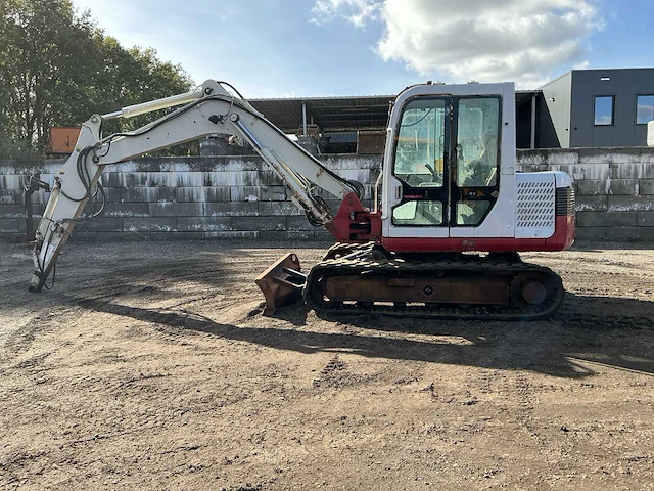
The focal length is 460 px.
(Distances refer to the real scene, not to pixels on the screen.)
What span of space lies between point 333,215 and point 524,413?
137 inches

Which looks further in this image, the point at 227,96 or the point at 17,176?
the point at 17,176

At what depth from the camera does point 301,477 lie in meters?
2.71

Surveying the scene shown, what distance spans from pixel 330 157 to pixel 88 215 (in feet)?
20.3

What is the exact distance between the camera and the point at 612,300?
625 centimetres

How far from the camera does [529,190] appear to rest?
5.23 meters

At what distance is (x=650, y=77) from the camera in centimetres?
2050

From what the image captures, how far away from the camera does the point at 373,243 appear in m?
6.09

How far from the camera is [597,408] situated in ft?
11.2

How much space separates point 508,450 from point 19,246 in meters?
12.7

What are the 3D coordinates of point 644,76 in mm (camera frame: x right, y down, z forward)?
(14068, -7498, 20578)

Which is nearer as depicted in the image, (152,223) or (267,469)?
(267,469)

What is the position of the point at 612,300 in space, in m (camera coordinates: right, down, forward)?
(3.85, 0.74, 6.25)

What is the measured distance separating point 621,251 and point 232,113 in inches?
359

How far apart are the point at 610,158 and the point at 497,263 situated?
26.8 ft

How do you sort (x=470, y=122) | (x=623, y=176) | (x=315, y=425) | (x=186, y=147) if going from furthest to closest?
(x=186, y=147), (x=623, y=176), (x=470, y=122), (x=315, y=425)

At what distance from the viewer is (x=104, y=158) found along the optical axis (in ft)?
21.9

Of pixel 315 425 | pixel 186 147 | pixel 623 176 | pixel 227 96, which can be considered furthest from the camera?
pixel 186 147

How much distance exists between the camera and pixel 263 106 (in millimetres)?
22391

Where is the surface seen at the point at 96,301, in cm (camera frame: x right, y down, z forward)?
(-334, 81, 672)

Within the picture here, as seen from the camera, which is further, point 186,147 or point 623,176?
point 186,147

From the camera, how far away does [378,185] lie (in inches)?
249

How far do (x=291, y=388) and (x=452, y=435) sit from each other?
134 centimetres
